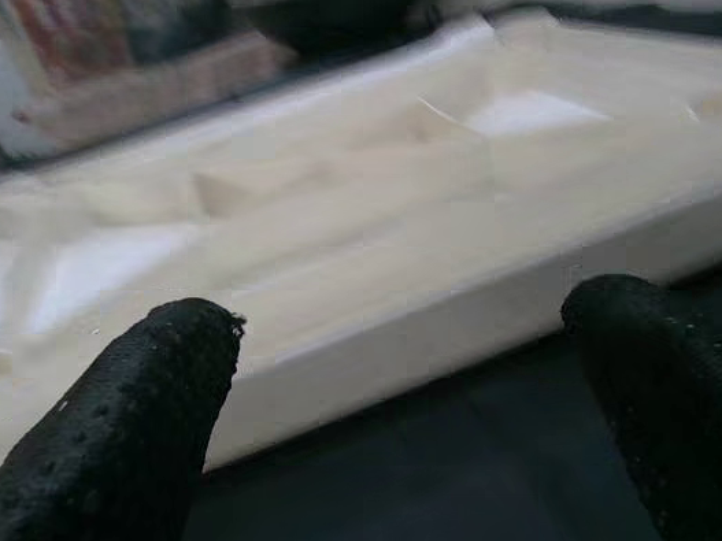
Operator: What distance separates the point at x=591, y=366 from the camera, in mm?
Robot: Roughly 93 mm.
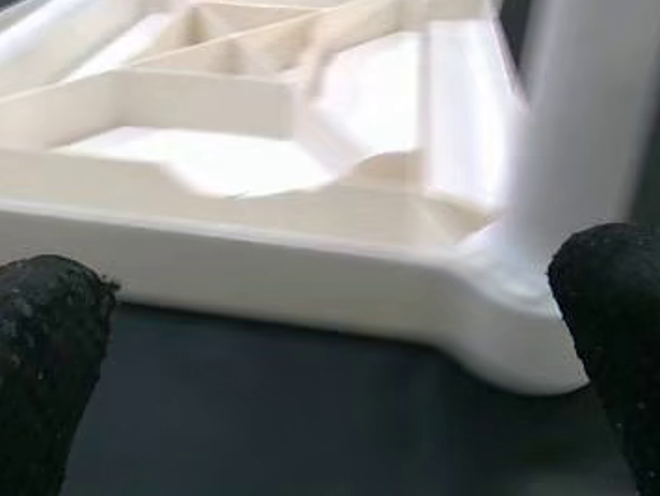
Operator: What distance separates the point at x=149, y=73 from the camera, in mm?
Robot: Roughly 408 mm.
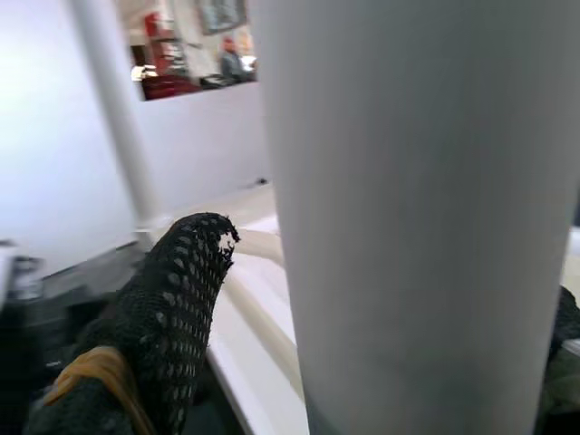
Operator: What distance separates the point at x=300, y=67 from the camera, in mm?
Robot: Roughly 46 mm.
